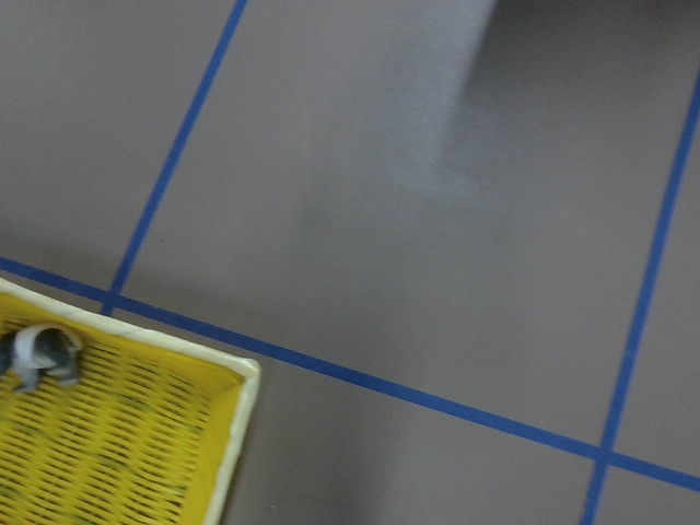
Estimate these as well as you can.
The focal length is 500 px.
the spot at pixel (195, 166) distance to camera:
42.2 centimeters
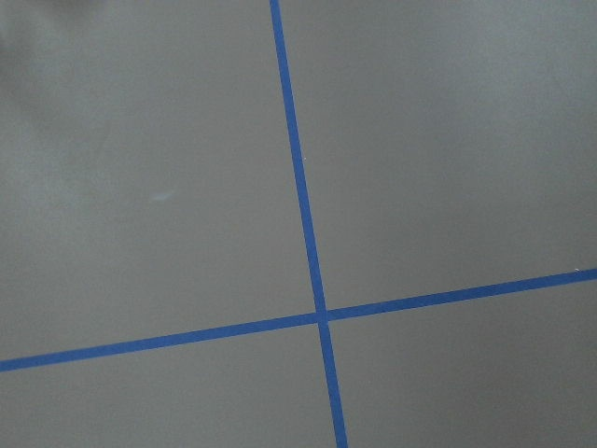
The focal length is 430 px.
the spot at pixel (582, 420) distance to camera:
39.3 centimeters
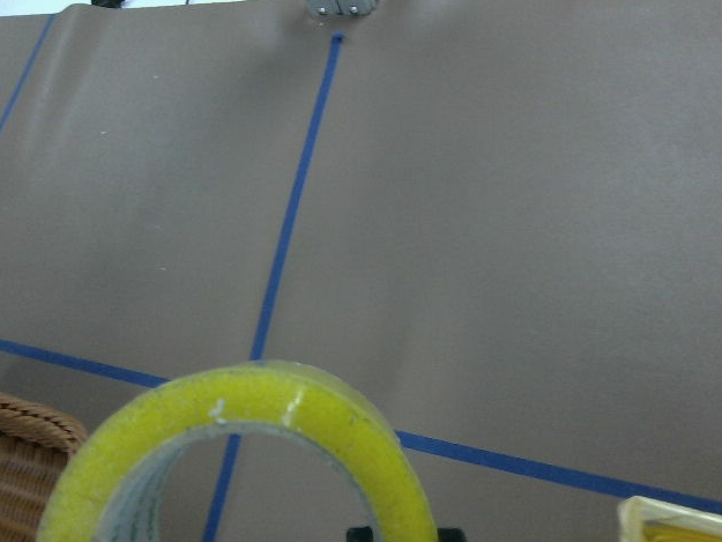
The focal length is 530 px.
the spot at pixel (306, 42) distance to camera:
54.7 centimeters
